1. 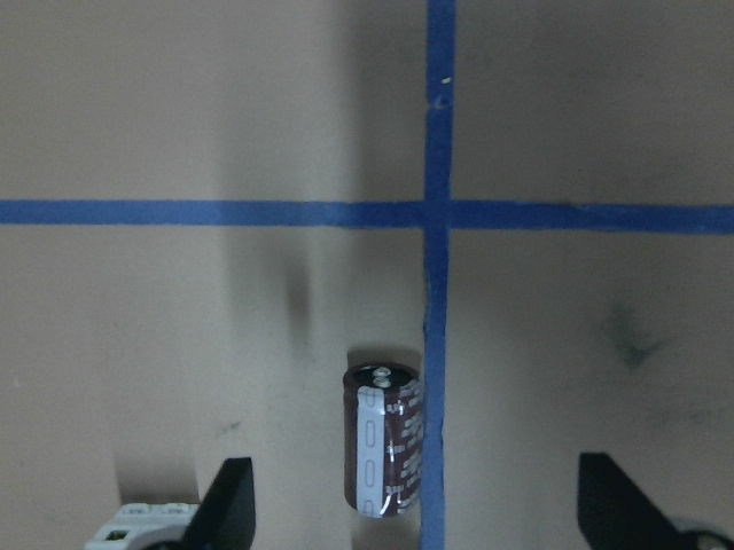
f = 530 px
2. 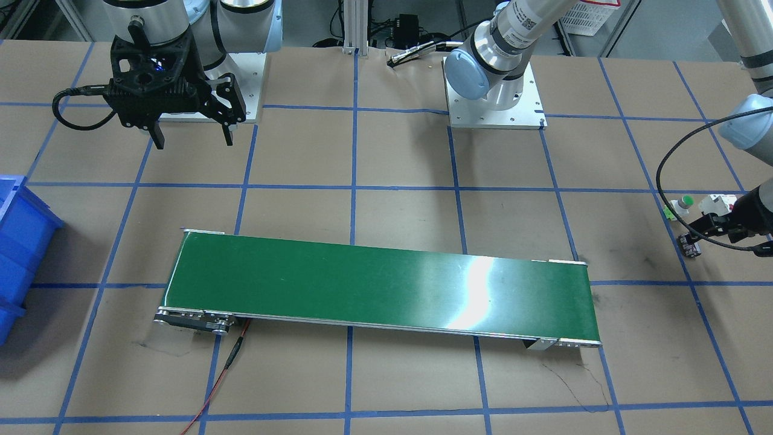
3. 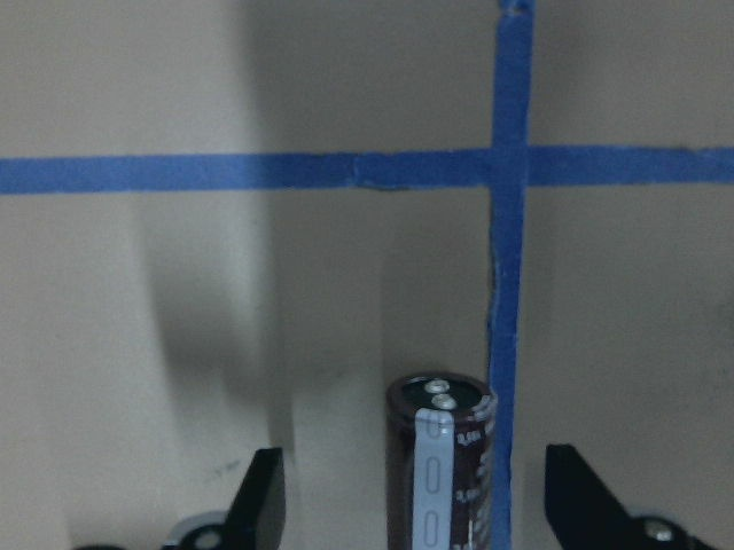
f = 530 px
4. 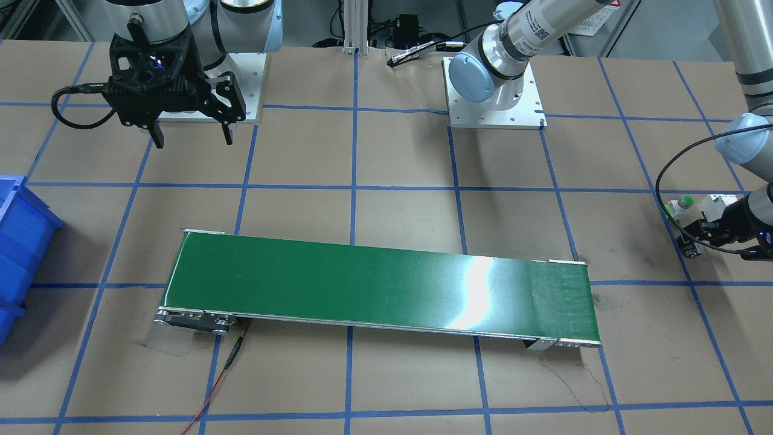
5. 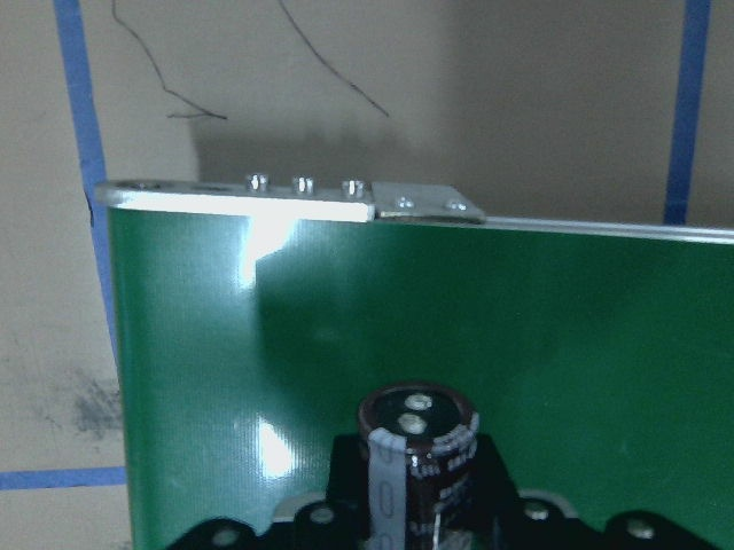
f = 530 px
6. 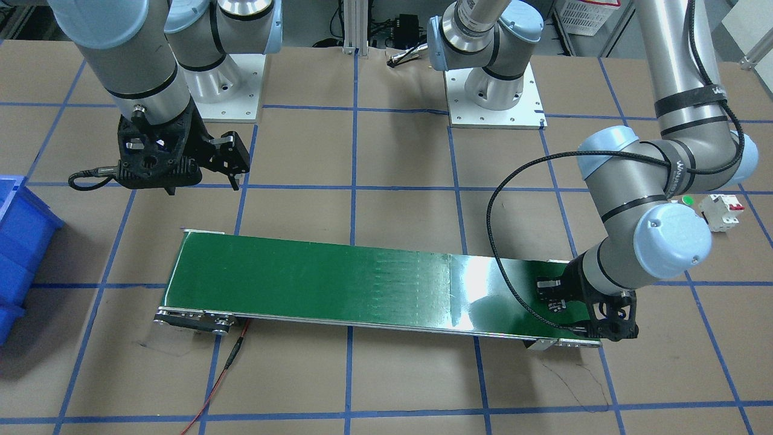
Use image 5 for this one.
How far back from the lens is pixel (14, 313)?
234 millimeters
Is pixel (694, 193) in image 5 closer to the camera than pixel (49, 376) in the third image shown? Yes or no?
no
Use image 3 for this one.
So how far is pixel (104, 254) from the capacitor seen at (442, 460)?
111 millimeters
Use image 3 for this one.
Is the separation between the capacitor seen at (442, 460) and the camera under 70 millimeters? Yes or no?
no
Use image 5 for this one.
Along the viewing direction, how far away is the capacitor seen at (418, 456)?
131 millimeters
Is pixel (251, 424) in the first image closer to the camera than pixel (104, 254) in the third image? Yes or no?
no
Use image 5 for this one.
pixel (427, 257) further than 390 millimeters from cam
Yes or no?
no
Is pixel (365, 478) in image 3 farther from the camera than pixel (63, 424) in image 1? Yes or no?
no
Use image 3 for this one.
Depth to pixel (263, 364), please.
162 millimeters
